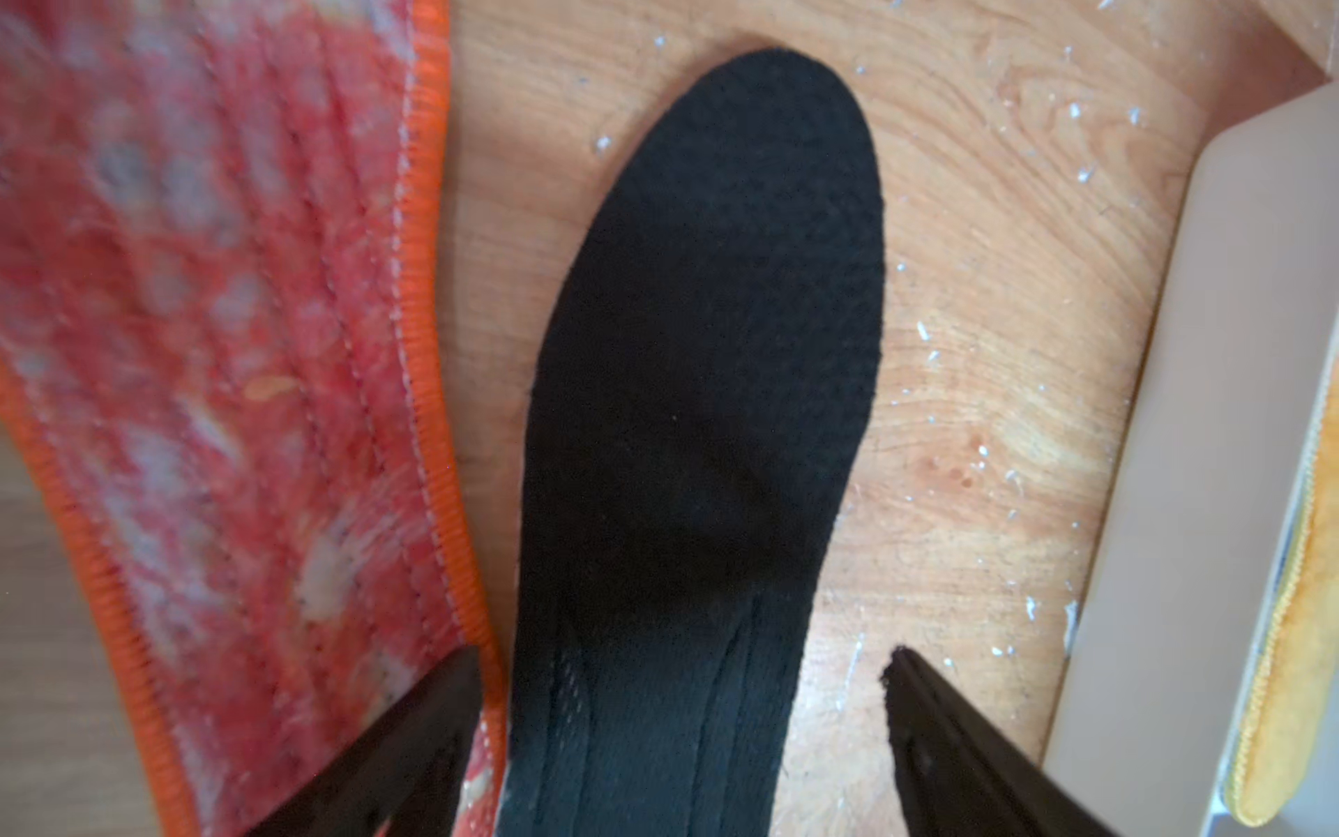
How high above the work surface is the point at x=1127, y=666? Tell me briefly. It's 2 centimeters up.
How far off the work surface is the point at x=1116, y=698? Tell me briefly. It's 2 centimeters up.
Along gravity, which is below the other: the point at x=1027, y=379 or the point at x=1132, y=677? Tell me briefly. The point at x=1027, y=379 is lower.
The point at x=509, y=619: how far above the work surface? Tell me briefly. Its height is 0 centimeters.
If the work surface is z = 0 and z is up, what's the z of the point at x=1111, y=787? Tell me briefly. Its height is 2 centimeters.
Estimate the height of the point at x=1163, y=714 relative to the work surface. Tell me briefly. It's 3 centimeters up.
